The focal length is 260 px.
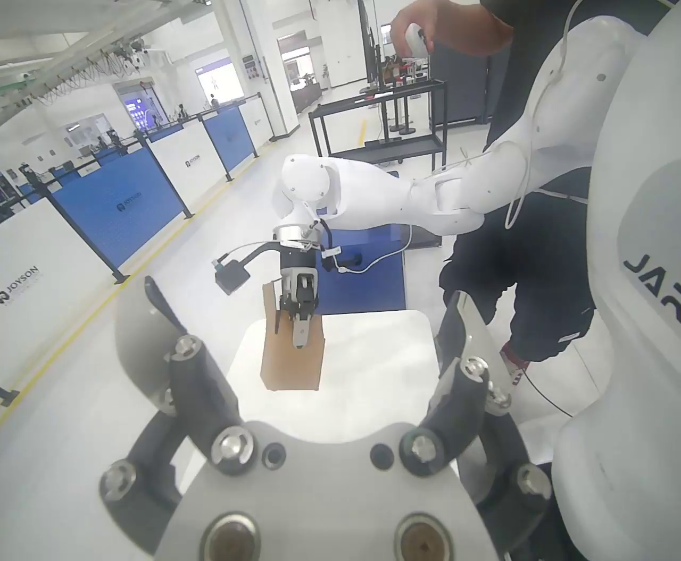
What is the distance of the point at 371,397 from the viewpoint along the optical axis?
2.004ft

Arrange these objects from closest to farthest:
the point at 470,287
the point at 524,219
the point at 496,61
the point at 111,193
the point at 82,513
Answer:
the point at 524,219 < the point at 470,287 < the point at 82,513 < the point at 111,193 < the point at 496,61

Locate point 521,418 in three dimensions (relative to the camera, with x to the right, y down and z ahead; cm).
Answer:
(83.0, 60.2, 105.7)

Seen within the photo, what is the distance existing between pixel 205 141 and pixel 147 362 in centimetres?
516.5

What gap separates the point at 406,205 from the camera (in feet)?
1.436

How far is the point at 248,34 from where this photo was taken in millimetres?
4947

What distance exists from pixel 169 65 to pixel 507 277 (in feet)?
26.230

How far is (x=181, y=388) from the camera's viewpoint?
0.235ft

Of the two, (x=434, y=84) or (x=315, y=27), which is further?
(x=315, y=27)

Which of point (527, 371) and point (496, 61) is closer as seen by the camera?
point (527, 371)

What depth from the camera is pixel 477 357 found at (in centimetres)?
8.7

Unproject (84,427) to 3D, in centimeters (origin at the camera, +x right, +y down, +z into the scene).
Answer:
(-154.4, 92.6, 147.0)

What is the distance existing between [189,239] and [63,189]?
4.209ft

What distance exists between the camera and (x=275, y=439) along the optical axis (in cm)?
6.0

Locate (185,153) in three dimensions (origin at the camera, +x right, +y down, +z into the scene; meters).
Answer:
(-2.228, -1.945, 3.797)

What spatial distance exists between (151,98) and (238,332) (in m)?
6.329

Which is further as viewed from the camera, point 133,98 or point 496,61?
point 133,98

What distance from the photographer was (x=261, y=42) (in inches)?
197.93

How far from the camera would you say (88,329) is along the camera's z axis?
228.7 centimetres

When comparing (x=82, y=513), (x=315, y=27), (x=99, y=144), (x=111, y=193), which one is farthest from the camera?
(x=315, y=27)

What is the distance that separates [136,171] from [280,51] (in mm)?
5004

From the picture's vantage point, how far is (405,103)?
4095mm

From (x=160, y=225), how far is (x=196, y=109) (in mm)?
4018
